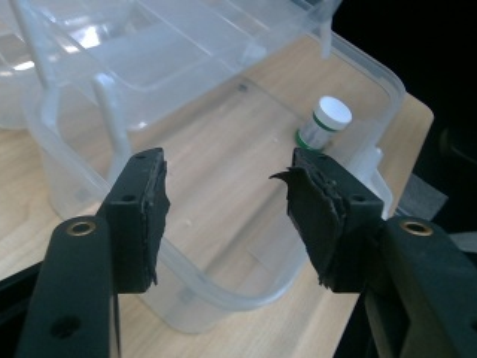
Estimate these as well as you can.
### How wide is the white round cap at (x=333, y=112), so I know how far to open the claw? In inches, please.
I'd say 1.5 in.

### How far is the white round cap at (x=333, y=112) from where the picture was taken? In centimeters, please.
I'd estimate 35.0 cm.

